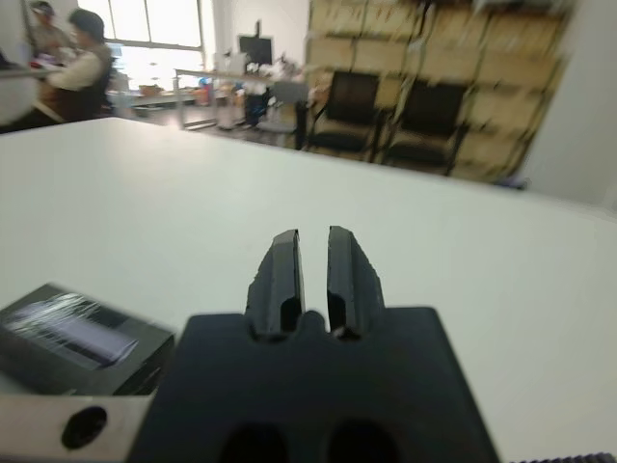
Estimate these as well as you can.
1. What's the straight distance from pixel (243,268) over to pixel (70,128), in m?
It's about 0.724 m.
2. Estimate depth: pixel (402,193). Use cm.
Looks like 49.2 cm.
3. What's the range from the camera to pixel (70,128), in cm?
Approximately 67.6 cm.
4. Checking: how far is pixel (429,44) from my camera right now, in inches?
88.0 in from the camera.
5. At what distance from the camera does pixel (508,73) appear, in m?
That's 2.065 m.
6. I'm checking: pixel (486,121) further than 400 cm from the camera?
nope
